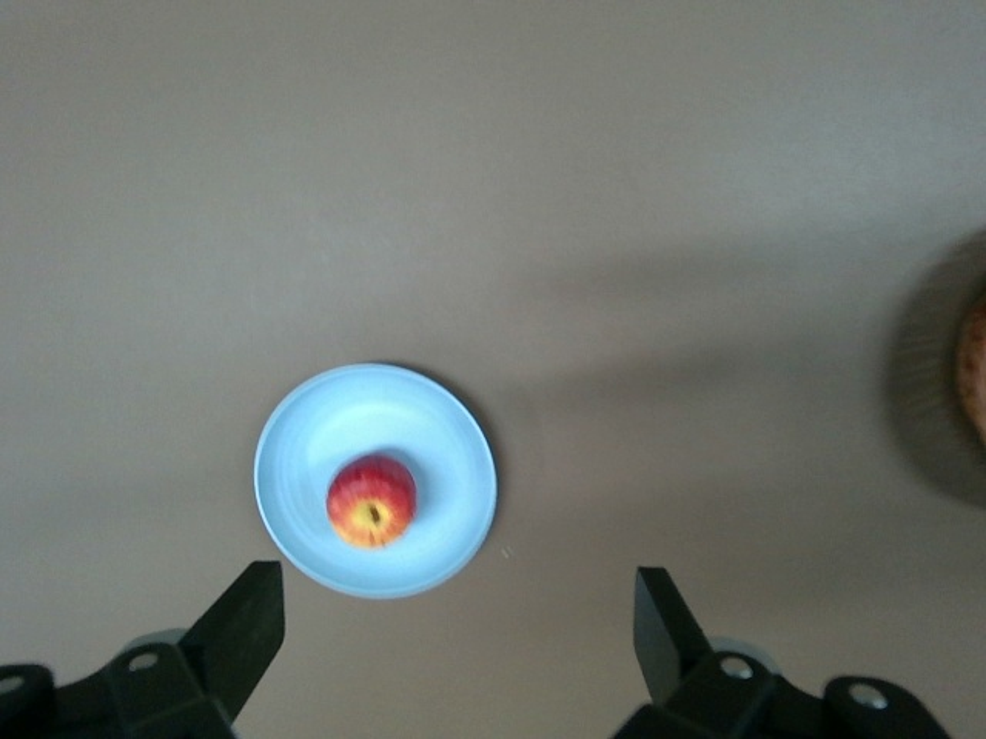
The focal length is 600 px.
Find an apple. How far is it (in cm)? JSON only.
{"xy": [372, 501], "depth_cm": 45.0}
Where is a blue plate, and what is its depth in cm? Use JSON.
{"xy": [446, 445], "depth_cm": 50.0}
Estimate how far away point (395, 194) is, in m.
0.474
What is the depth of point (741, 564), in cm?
52.5
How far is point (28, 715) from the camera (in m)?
0.093
